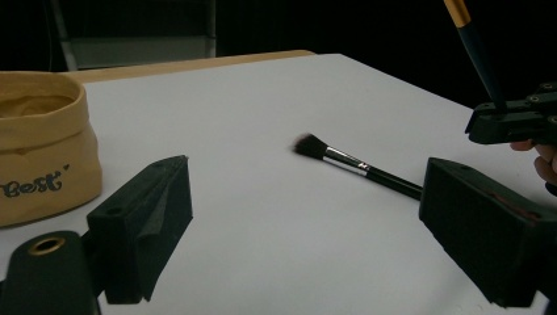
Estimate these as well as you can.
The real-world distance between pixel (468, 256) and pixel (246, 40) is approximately 2344 mm.
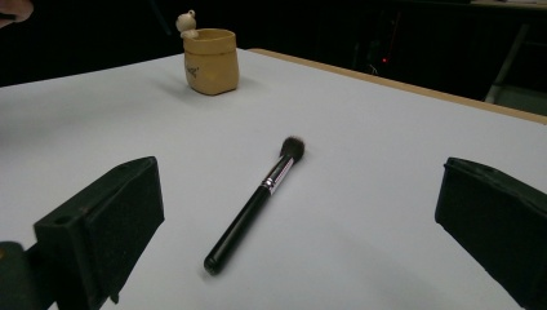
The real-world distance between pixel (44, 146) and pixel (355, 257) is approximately 313 mm.
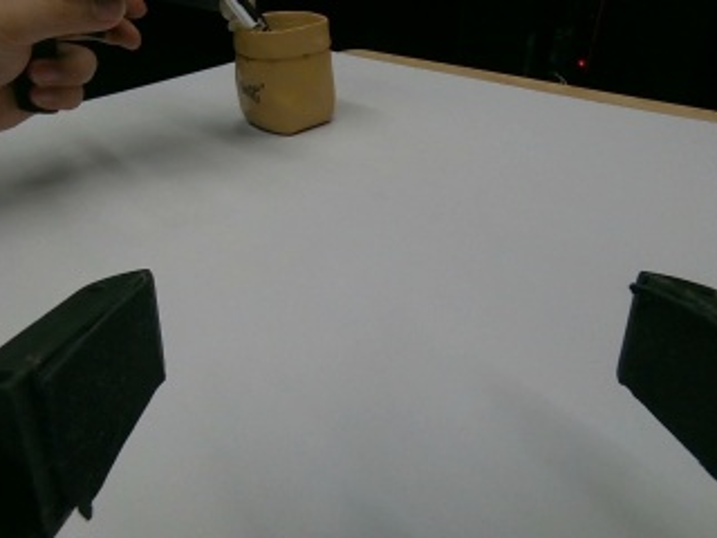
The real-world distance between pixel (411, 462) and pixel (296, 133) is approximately 294 mm.
